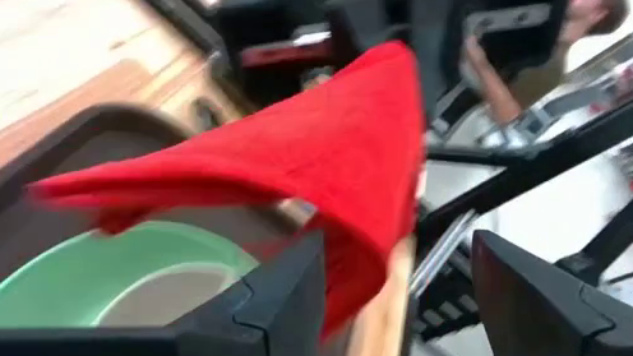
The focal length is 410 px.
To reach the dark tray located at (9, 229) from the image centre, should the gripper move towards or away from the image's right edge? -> Away from.
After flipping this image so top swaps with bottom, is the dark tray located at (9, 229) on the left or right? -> Left.
